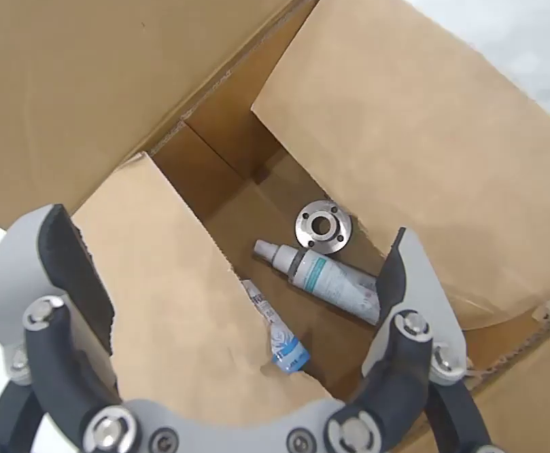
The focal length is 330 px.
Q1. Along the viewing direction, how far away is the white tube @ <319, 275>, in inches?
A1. 12.1 inches

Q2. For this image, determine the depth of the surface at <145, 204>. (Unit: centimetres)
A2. 21.1 centimetres

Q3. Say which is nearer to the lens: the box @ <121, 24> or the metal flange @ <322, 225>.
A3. the box

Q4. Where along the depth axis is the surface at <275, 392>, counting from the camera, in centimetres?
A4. 17.9 centimetres

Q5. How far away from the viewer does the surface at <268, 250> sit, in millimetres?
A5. 331 millimetres

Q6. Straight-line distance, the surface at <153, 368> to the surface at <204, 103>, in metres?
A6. 0.185 metres

